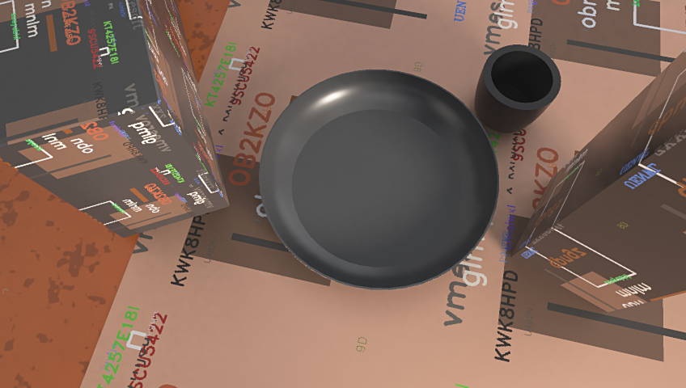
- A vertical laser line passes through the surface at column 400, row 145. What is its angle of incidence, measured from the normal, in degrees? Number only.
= 0
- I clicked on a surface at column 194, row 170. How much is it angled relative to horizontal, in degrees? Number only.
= 90
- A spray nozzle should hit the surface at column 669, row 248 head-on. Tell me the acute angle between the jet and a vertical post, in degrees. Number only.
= 90
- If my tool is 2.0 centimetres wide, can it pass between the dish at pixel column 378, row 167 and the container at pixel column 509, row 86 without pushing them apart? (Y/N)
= N
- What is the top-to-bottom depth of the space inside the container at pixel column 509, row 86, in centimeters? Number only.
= 3.3
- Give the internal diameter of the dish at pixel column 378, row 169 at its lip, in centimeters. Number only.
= 14.1
